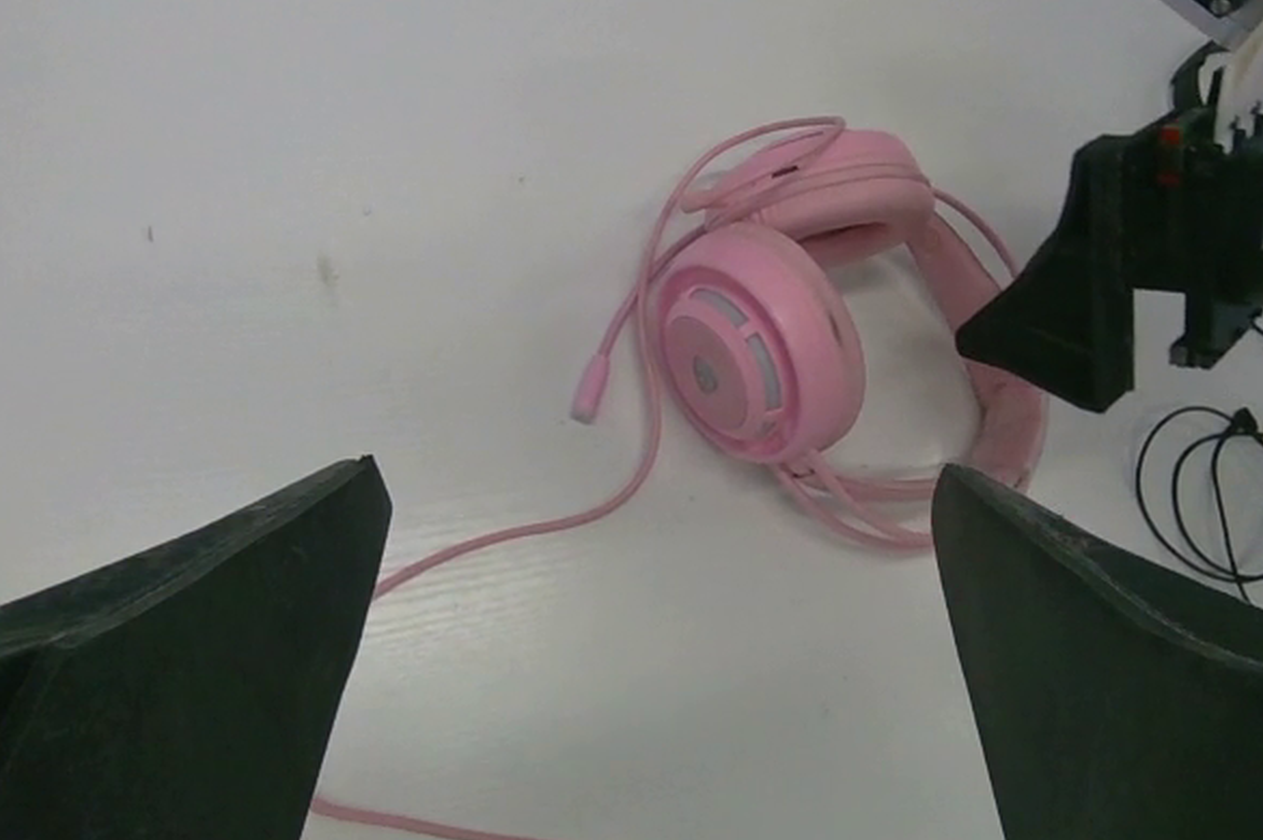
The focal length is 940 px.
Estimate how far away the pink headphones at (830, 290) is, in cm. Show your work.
True size ~ 15.2 cm
Edges: (756, 461), (896, 139)
Size in the image = sqrt((896 - 756)**2 + (461 - 139)**2) = 351 px
Depth = focal length * true size / size in the image = 940 * 15.2 / 351 = 40.7 cm
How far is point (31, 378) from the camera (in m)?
0.37
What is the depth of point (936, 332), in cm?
50.4
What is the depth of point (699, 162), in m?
0.49
